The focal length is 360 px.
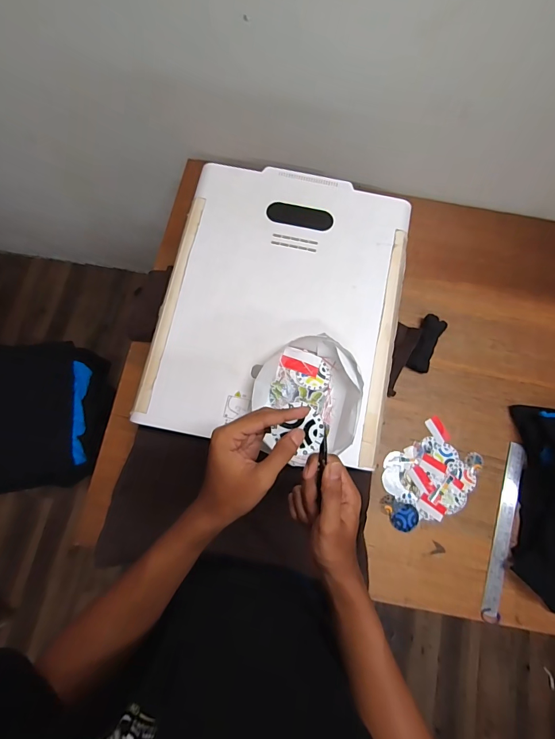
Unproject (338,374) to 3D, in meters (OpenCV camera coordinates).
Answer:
(0.099, 0.009, 0.589)

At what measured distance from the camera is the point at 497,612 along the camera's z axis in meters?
0.676

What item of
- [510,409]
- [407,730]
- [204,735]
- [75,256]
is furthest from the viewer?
[75,256]

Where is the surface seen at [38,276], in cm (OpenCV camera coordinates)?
(-112.7, -43.7, 170.2)

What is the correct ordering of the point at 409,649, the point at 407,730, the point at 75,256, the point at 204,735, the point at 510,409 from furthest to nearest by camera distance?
1. the point at 75,256
2. the point at 409,649
3. the point at 510,409
4. the point at 204,735
5. the point at 407,730

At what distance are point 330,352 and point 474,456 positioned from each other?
41.0 cm

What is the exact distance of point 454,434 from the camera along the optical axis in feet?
2.459

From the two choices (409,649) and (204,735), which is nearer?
(204,735)

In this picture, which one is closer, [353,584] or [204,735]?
[353,584]

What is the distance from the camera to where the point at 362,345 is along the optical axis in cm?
60.8

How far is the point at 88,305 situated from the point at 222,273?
4.234 ft

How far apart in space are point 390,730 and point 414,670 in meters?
1.297

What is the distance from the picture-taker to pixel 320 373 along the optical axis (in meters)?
0.592

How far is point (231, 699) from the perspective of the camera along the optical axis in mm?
503

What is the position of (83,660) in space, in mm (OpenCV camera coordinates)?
(-181, 272, 337)

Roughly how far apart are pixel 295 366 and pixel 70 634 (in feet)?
1.389

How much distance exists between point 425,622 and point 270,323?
1.386 meters

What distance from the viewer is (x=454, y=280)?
0.837 metres

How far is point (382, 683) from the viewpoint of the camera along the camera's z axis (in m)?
0.363

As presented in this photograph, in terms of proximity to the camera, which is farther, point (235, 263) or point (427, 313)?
point (427, 313)

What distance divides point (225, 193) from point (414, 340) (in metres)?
0.486

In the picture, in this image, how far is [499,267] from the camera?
2.803ft

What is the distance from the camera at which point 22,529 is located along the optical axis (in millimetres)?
1413
